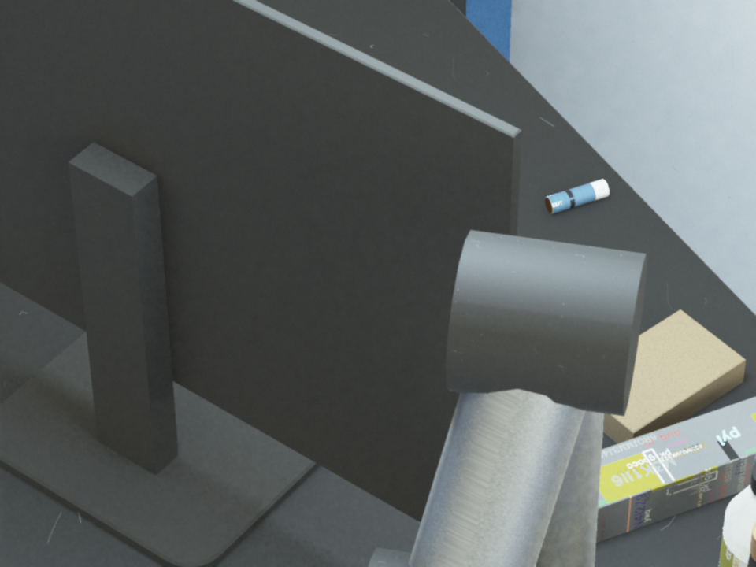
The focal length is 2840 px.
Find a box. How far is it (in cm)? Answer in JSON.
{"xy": [675, 377], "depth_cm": 206.9}
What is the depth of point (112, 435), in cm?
202.7
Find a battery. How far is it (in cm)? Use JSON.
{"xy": [576, 196], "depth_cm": 222.7}
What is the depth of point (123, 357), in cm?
195.6
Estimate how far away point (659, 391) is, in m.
2.059
